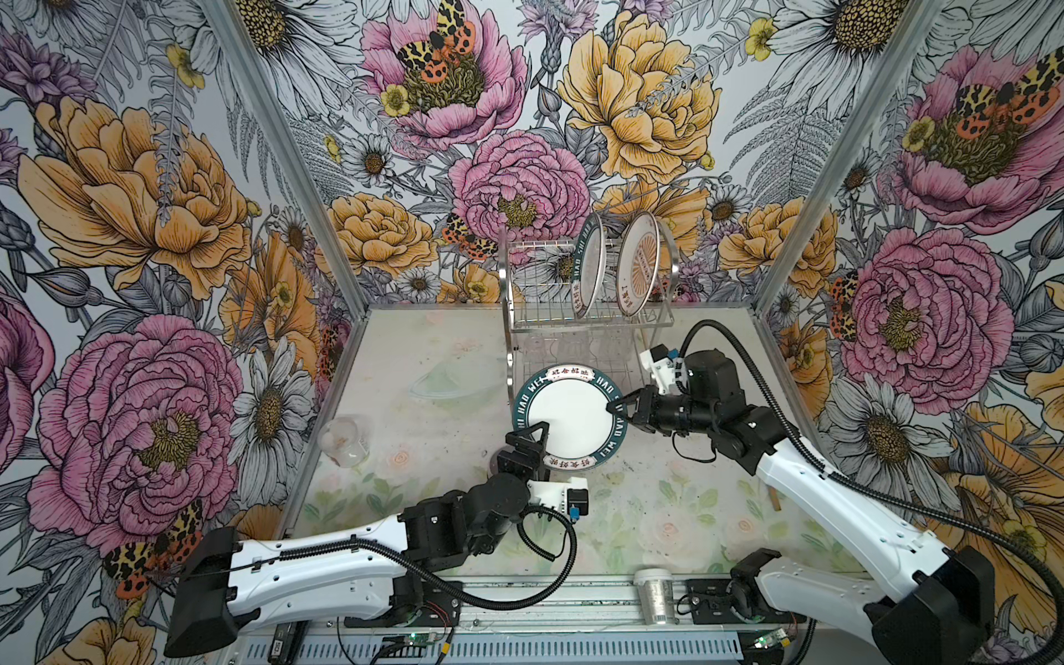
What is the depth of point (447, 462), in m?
0.934
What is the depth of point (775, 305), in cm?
123.9
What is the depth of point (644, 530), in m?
0.840
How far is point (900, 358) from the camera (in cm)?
80.1
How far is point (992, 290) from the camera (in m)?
0.637
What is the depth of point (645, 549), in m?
0.813
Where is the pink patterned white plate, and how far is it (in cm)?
(635, 279), 85.9 cm
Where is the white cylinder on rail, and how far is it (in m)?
(656, 596), 0.723 m
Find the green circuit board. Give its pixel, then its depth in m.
(414, 639), 0.716 m
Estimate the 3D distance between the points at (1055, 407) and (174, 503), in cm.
126.0
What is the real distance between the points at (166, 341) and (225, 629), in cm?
43.0
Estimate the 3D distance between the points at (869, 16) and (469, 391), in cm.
110.0
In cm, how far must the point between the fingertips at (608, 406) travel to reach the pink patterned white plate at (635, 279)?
27.4
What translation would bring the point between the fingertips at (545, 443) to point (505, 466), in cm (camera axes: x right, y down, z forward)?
-6.0, 1.5, -8.4
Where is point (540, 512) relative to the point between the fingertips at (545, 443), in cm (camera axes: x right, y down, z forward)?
-0.6, 7.2, -11.6
